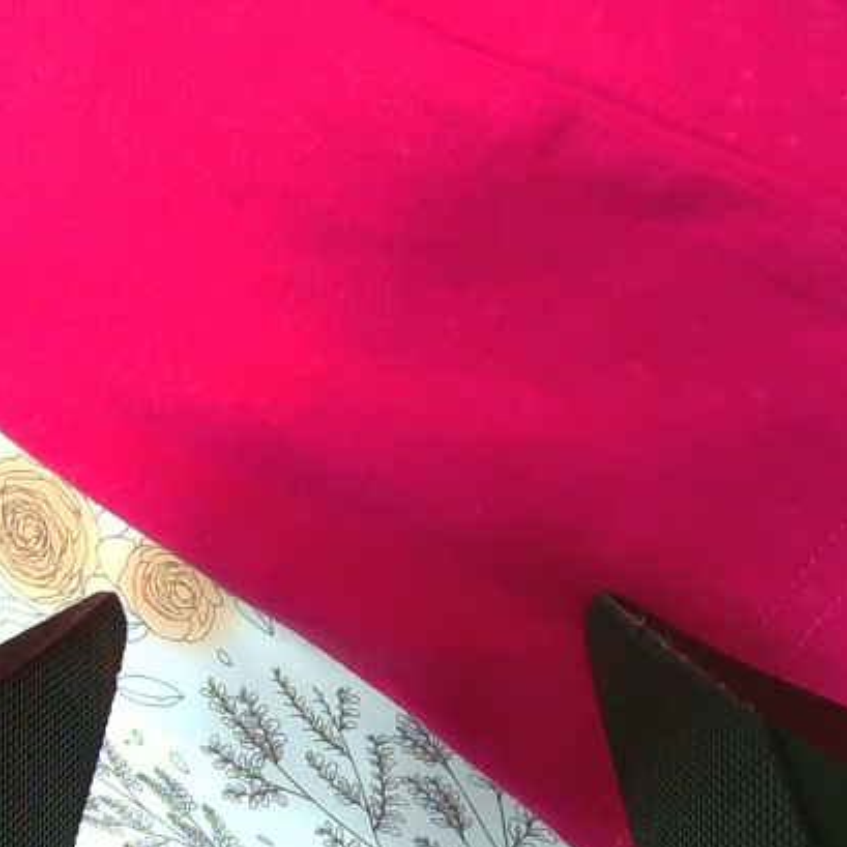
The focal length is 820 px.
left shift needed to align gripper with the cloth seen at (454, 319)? No
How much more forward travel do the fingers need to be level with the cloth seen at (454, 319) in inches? About 1.5 inches
